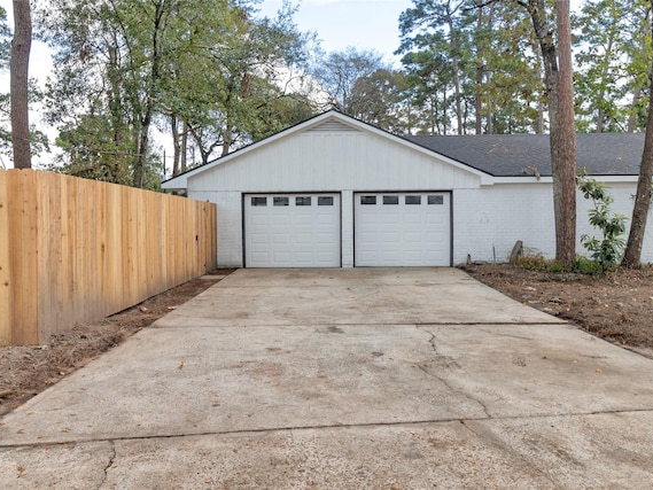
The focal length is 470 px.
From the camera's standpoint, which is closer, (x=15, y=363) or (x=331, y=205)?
(x=15, y=363)

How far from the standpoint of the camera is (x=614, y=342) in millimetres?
5003

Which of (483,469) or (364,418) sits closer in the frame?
(483,469)

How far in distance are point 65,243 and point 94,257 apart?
631 millimetres

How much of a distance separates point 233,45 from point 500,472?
15527 millimetres

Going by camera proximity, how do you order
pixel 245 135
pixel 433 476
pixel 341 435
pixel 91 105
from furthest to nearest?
pixel 245 135 → pixel 91 105 → pixel 341 435 → pixel 433 476

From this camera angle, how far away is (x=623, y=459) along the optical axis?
2.44m

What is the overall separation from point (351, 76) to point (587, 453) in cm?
2677

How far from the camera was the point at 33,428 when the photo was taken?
292 centimetres

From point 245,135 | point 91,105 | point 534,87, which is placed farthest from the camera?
point 245,135

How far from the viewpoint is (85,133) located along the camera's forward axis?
15237 millimetres

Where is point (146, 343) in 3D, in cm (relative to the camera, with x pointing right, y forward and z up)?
(-190, 501, -104)

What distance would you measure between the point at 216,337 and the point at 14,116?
7671 mm

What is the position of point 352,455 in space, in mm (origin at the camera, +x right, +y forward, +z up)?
(144, 2536, -1136)

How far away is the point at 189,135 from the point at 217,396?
25.1 meters

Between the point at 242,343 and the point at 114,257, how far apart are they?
8.04 ft

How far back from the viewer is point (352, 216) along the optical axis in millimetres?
12548

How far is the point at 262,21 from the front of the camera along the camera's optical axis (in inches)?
661

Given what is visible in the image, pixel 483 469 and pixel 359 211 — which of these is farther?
pixel 359 211

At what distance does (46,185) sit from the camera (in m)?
4.77

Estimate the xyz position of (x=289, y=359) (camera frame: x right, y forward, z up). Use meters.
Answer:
(-0.34, 4.38, -1.07)

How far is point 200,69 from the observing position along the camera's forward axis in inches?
593

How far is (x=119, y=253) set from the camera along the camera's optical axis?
645 centimetres
